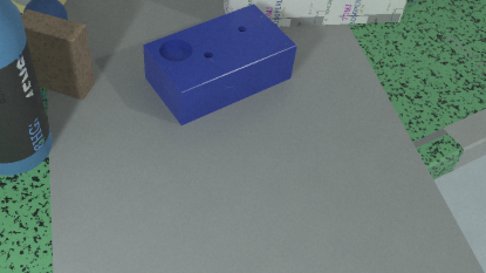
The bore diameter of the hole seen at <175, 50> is 2.7 cm.
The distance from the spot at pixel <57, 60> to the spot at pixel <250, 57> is 15.3 cm.
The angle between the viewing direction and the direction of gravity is 40 degrees.
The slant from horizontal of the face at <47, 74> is 90 degrees.
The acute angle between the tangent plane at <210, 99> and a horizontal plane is 90 degrees.
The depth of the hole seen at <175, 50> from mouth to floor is 0.7 cm.
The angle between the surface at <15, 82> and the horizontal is 90 degrees.
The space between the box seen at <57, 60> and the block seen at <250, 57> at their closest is 4.3 cm.
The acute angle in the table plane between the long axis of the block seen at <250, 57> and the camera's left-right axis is 34 degrees.
